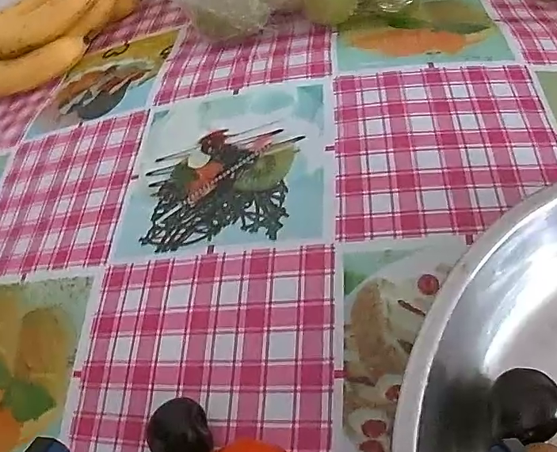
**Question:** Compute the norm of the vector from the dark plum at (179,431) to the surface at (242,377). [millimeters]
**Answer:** About 38 mm.

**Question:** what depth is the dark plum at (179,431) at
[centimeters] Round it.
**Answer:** About 17 cm.

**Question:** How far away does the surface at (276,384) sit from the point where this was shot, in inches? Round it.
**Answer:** About 7 in.

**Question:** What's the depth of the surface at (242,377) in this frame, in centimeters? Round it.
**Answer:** About 19 cm.

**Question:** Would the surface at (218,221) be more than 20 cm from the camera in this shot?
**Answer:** Yes.

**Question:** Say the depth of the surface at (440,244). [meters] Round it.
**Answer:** About 0.21 m.

